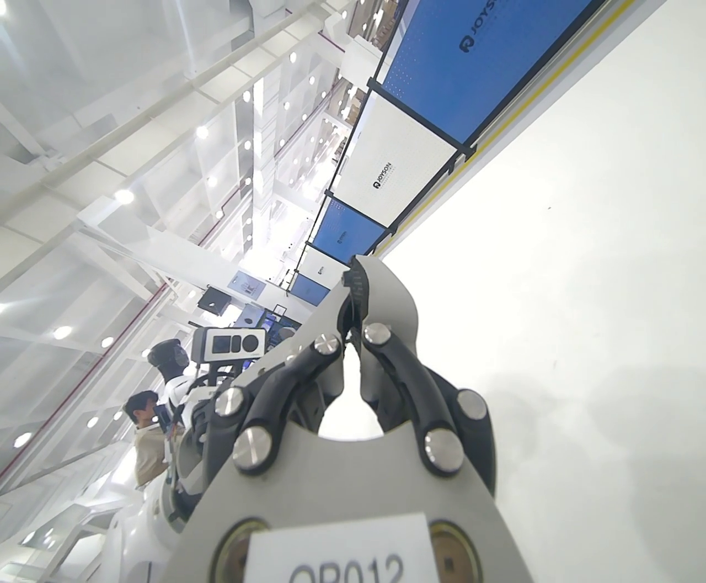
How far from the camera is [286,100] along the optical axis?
696.6 centimetres

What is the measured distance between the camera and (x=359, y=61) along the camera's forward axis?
21.634 ft

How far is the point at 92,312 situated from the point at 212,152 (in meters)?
4.55

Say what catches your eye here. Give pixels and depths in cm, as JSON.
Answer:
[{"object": "table", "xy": [579, 221], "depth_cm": 23.8}]

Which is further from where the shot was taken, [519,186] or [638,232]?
[519,186]

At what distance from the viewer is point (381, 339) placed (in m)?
0.10

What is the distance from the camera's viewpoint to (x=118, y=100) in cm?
460.0

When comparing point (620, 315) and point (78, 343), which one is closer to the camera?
point (620, 315)

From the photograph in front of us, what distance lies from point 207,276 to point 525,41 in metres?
6.18

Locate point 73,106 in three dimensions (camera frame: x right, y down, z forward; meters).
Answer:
(-4.788, -2.868, 4.064)

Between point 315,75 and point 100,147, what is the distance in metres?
5.66

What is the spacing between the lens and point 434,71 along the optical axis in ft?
6.24

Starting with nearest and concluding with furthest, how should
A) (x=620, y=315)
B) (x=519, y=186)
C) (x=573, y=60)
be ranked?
(x=620, y=315)
(x=519, y=186)
(x=573, y=60)

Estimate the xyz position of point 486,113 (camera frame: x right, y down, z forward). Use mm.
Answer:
(1050, -1339, 2026)

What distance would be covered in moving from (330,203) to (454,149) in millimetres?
1673

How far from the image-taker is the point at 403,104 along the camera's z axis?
2.15 m

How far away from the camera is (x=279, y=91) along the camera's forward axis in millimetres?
6673

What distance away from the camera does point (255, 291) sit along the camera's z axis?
19.129 feet
